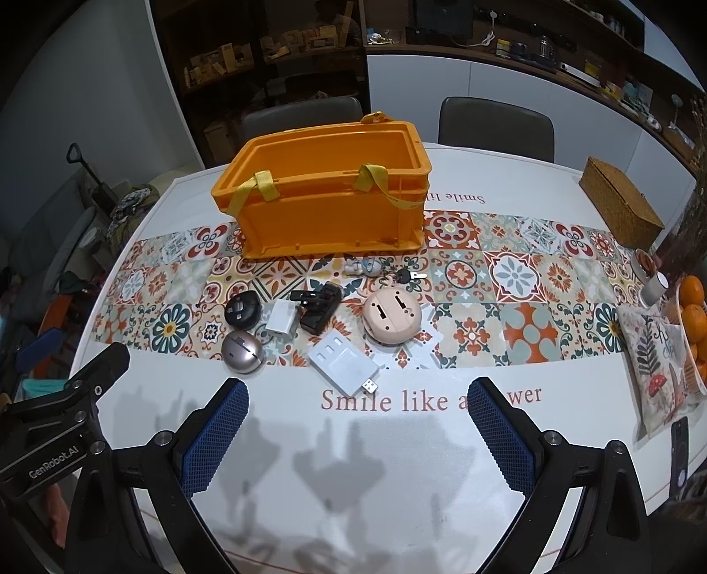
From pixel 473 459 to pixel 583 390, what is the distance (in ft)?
0.62

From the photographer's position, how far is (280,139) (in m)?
0.41

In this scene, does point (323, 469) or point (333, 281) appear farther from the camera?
point (333, 281)

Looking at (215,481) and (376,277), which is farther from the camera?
(376,277)

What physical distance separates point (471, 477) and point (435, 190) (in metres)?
0.49

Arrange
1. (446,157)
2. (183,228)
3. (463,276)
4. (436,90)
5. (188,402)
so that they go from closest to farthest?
1. (188,402)
2. (463,276)
3. (183,228)
4. (446,157)
5. (436,90)

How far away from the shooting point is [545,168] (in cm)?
55.7

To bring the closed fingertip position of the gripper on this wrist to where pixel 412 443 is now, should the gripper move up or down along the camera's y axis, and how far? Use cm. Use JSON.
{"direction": "down", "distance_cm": 11.5}

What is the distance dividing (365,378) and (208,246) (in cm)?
39.6

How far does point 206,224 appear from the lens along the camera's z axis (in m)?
0.51

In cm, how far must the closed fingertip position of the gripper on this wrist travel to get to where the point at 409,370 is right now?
19.7

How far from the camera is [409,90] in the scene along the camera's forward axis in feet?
2.55

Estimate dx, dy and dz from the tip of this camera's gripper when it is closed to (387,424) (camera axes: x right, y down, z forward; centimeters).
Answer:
(3.2, 9.6, 15.1)

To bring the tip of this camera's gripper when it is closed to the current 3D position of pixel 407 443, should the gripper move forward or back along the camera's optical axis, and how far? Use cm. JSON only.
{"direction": "forward", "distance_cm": 13.8}

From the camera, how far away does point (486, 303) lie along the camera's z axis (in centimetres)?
35.0

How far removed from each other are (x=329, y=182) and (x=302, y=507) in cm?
37.5

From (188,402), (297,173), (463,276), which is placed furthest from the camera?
(297,173)

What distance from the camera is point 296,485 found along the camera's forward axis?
249 millimetres

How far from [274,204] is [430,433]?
33.6cm

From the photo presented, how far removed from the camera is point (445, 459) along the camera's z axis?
0.826 feet

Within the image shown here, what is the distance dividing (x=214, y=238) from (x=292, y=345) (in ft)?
1.00

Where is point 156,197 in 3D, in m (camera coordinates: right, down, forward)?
(-1.072, -0.568, 1.076)

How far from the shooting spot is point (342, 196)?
318 mm

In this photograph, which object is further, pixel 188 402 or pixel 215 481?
pixel 188 402

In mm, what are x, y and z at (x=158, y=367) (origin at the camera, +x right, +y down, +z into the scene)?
(-312, 98, 335)

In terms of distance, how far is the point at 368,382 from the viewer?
296 millimetres

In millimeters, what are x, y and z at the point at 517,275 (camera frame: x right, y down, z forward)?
(248, -45, 371)
